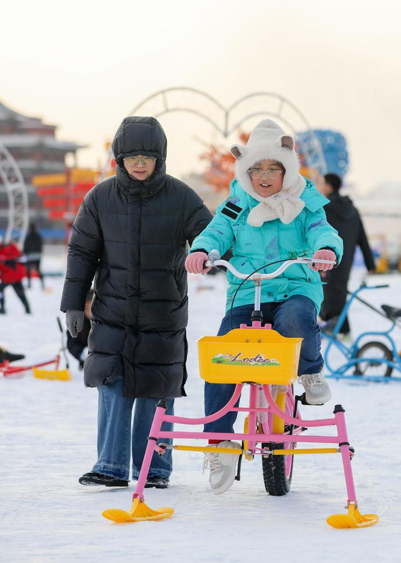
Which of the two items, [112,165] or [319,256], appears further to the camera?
[112,165]

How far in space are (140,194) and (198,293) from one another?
113 feet

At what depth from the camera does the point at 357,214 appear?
63.2 ft

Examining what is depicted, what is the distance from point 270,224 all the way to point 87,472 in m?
1.63

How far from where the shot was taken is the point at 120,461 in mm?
8395

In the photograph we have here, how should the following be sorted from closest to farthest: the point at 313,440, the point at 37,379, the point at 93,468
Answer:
1. the point at 313,440
2. the point at 93,468
3. the point at 37,379

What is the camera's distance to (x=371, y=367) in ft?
53.2

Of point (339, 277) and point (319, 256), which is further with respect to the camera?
point (339, 277)

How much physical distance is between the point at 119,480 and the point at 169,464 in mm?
397

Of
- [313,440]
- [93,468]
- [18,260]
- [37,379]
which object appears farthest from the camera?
[18,260]

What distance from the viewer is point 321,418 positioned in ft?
40.9

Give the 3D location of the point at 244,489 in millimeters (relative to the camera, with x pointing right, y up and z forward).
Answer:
(194, -921, 8329)

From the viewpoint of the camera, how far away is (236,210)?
767 cm

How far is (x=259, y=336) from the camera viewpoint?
6.83 metres

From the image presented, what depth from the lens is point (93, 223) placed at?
28.3 ft

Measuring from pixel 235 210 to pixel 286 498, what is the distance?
1.25 metres

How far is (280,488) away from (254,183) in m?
1.30

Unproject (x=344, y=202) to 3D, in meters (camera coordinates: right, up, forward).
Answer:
(1.46, 0.80, 18.99)

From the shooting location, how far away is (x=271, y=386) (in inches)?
296

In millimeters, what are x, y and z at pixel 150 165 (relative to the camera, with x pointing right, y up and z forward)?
(-224, 521, 8477)

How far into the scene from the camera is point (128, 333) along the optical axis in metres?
8.54

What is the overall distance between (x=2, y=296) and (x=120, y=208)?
20861mm
